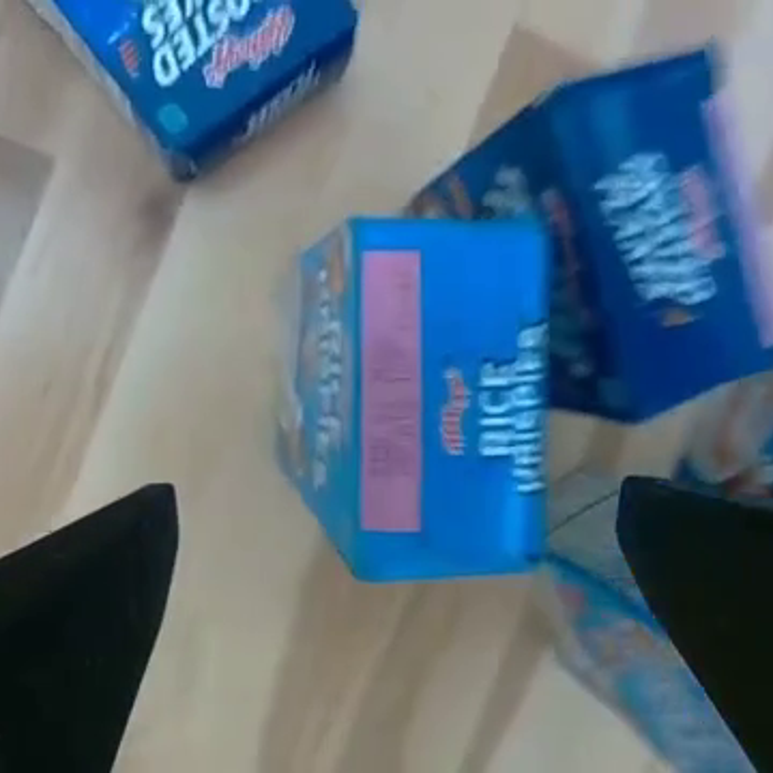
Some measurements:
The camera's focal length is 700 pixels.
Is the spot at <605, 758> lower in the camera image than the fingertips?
Yes.

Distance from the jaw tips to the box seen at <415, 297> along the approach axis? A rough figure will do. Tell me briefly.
It's 3 cm.

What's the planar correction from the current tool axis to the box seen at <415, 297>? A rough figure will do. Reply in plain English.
Needs 1 cm to the right and 3 cm up to point at the box seen at <415, 297>.

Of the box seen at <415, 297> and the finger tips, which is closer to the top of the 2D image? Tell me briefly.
The box seen at <415, 297> is closer to the top edge than the finger tips.

